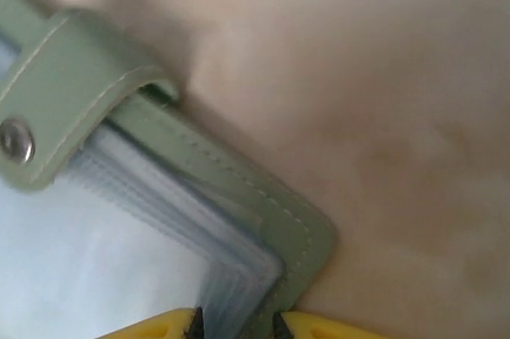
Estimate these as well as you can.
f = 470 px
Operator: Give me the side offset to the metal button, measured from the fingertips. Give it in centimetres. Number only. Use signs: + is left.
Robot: +4.6
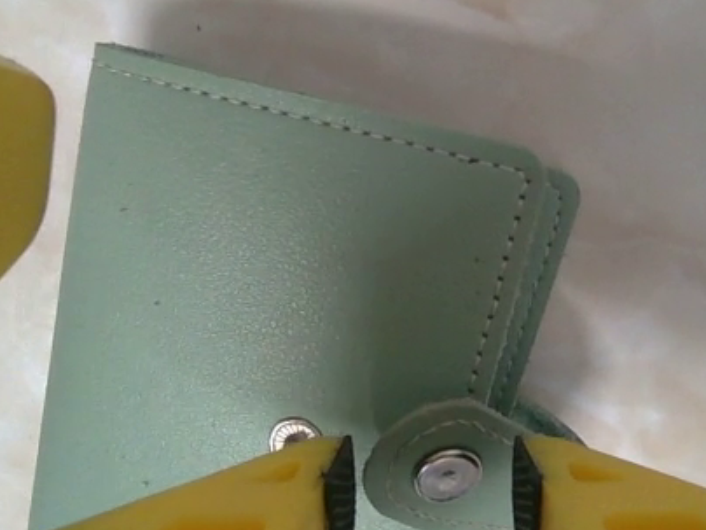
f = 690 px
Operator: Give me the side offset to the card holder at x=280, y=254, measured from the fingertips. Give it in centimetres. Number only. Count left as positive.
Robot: +2.2
